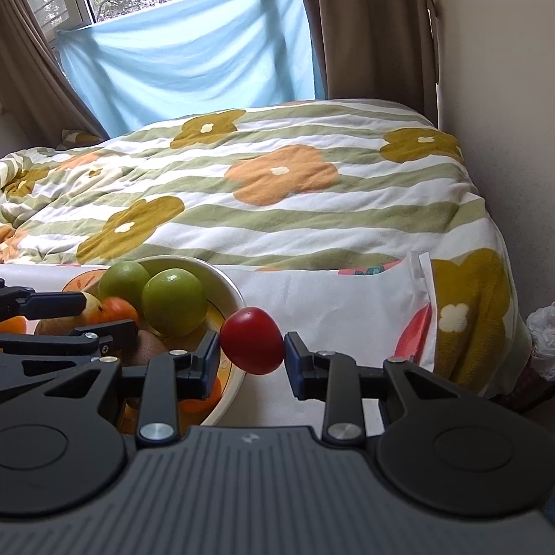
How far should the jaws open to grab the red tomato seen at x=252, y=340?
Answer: 2.6 centimetres
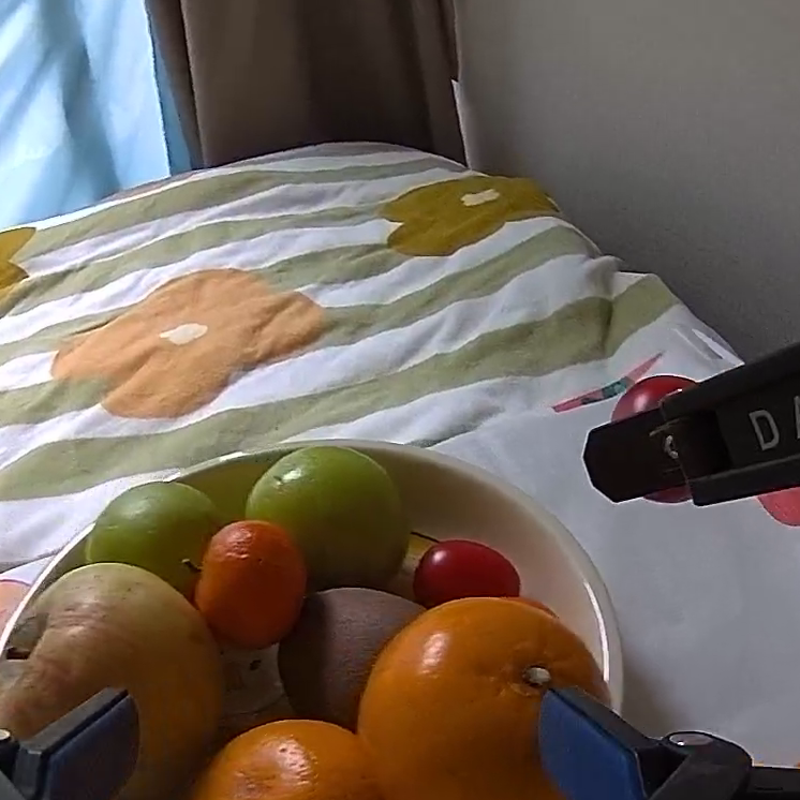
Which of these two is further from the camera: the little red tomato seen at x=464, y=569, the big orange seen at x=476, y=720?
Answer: the little red tomato
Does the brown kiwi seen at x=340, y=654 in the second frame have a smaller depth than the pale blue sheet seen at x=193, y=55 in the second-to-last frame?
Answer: yes
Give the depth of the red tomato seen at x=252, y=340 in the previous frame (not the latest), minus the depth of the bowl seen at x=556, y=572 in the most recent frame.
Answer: -12.0 centimetres
